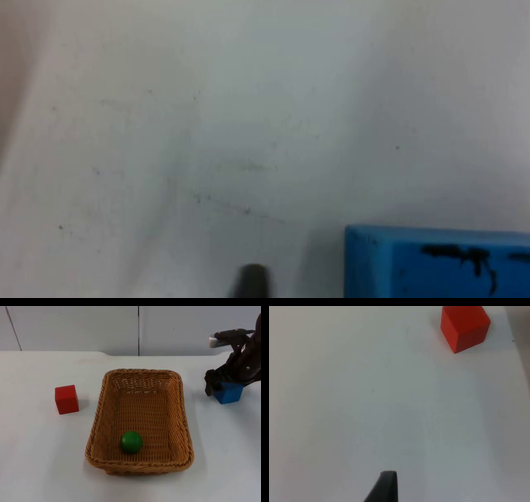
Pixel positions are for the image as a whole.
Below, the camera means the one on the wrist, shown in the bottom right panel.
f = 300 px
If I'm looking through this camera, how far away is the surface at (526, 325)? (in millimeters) Close to 437 millimeters.
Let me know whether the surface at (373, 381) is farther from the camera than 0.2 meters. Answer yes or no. yes
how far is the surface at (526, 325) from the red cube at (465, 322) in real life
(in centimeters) 11 centimeters
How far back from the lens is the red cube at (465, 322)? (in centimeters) Roughly 39 centimeters.
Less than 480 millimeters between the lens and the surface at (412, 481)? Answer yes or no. yes
